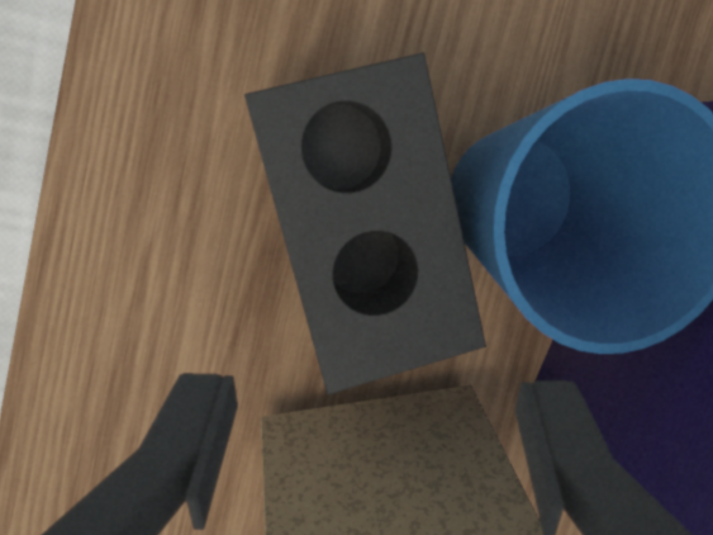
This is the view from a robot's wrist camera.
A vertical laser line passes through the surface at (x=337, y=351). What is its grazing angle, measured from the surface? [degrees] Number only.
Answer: 90
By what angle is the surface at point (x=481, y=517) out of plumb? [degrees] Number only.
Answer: 17
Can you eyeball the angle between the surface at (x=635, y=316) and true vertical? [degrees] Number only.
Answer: 8
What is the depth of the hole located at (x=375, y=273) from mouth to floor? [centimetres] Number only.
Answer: 3
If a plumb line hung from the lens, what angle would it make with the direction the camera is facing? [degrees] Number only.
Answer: 14
